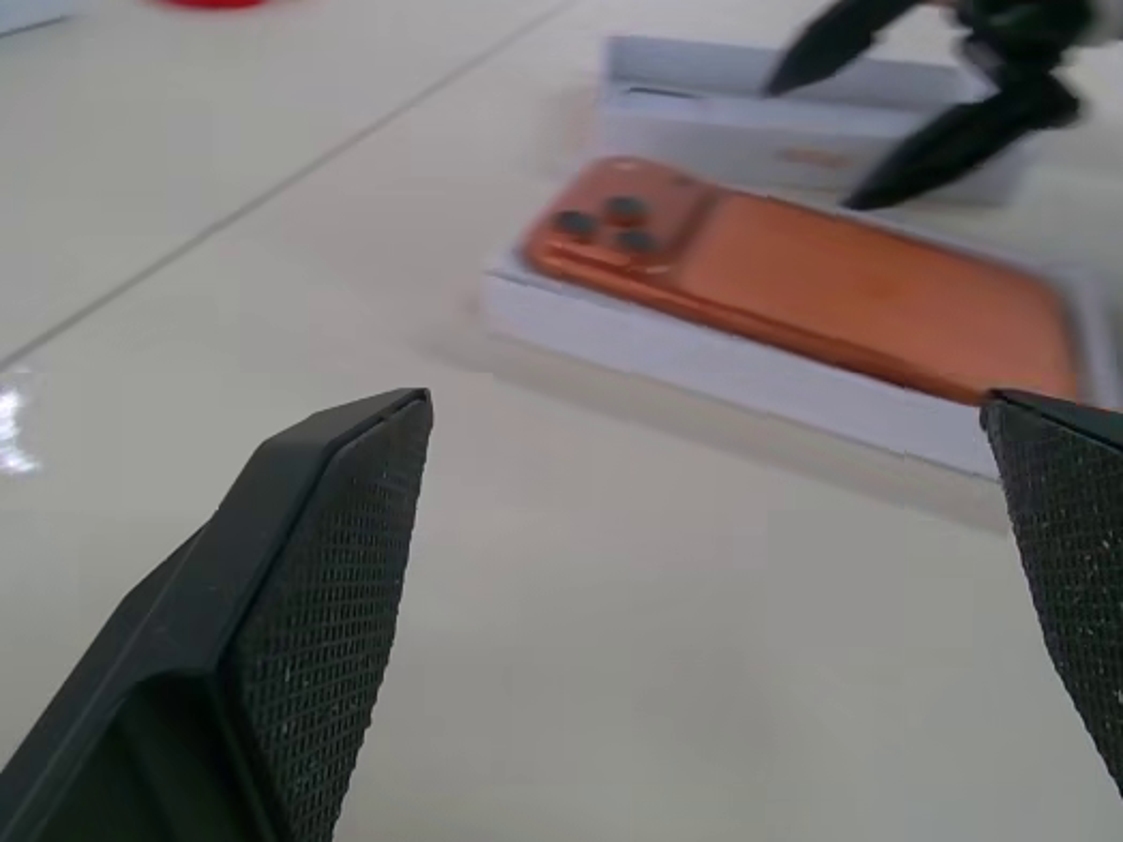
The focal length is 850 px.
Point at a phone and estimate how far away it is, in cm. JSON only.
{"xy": [847, 294], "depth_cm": 24.3}
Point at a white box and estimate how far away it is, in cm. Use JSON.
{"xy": [684, 103], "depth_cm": 37.9}
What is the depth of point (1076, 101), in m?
0.298
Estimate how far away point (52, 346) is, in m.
0.232
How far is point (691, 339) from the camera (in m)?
0.234
